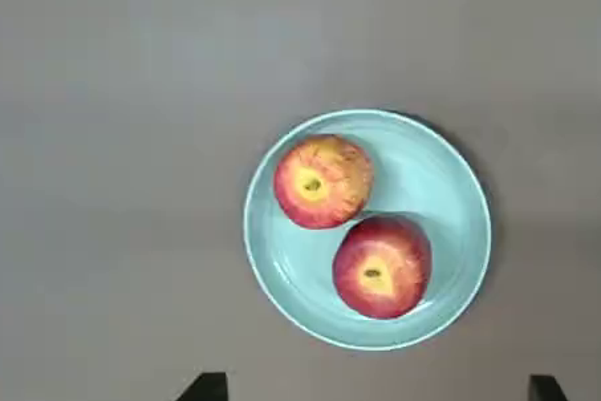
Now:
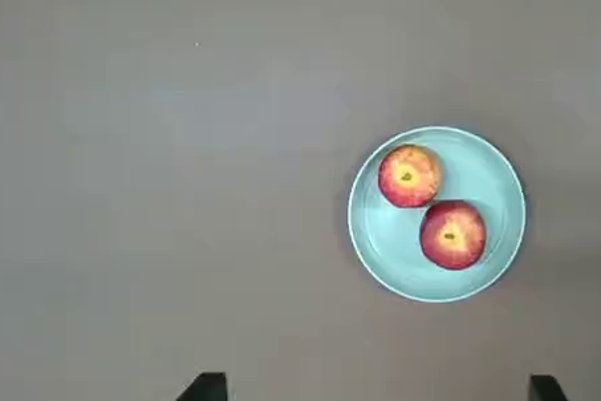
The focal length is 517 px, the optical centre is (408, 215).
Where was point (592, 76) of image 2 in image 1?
out of view
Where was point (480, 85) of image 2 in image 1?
[437, 47]
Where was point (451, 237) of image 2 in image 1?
[375, 274]
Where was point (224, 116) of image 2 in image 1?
[83, 80]
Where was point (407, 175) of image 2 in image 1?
[314, 183]
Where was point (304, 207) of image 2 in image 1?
[194, 209]
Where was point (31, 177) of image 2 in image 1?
out of view
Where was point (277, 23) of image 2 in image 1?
out of view
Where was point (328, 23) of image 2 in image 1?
out of view
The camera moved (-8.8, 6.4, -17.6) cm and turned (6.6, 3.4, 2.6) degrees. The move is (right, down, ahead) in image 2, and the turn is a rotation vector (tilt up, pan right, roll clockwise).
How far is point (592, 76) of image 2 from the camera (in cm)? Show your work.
Same point in image 1: out of view, so can't triangulate
Depth ≈ 57.8 cm
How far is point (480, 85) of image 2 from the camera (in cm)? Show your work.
Same point in image 1: (437, 47)
Lens distortion: small
Corrected for the turn = (437, 47) rotated by (-6.6, -3.4, -2.6) degrees = (400, 110)
Disparity in x = 400 - 480 = -80 px
Pixels from centre = 400 - 408 = -8 px
Depth = (focal length · move right - pixels from centre · move ahead) / disparity = (517 · (-8.8) - (-8) · (-17.6)) / (-80) = (-4549.6 - 140.8) / (-80) = -4690.4 / (-80) = 58.6 cm
